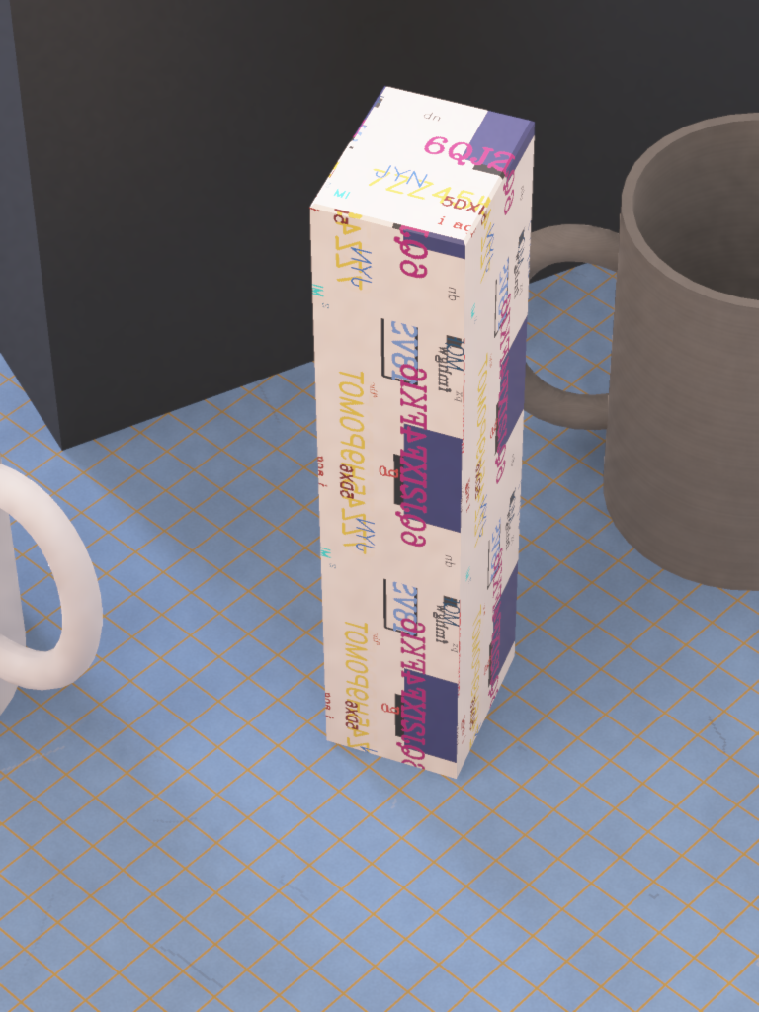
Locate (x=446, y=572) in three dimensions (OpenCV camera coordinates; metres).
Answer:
(0.016, 0.016, 0.735)

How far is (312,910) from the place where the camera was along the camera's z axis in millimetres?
762

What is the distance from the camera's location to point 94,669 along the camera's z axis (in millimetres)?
818

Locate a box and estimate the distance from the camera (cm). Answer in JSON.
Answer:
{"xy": [420, 421], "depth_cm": 70.1}

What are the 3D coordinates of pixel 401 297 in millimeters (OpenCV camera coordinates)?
(5, -46, 676)

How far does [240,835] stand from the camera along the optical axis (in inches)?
30.64

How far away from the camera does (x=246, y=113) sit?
2.702 ft

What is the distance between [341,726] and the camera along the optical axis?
0.79 meters

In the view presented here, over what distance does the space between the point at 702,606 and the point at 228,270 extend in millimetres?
164

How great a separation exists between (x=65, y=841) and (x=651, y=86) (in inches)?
11.34

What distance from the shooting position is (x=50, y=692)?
0.81 metres

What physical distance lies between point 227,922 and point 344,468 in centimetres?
12.3

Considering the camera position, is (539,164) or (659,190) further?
(539,164)

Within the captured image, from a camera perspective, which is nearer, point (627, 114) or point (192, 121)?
point (192, 121)

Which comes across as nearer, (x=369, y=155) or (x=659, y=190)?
(x=369, y=155)

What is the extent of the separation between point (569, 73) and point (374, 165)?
211 mm

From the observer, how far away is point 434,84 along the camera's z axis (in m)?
0.85

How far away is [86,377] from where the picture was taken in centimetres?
86.1
